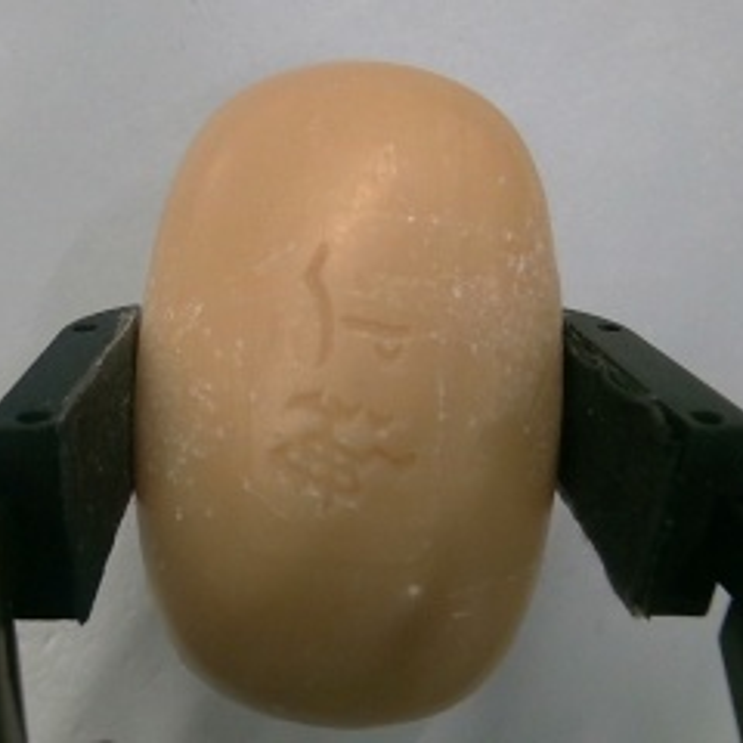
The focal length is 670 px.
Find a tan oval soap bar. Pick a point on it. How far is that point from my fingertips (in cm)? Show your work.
Where the fingertips would meet: at (327, 342), depth: about 10.8 cm
Tan oval soap bar: at (348, 345), depth: about 7.9 cm
Ahead = object depth - fingertip depth = 7.9 - 10.8 = -2.9 cm
Right of the fingertips: about 0.1 cm
Down from the fingertips: about 0.2 cm
Distance = sqrt(ahead^2 + right^2 + down^2) = sqrt((-2.9)^2 + 0.1^2 + 0.2^2) = 2.9 cm
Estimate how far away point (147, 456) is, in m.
0.090
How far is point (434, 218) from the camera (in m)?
0.082
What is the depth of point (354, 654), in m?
0.083
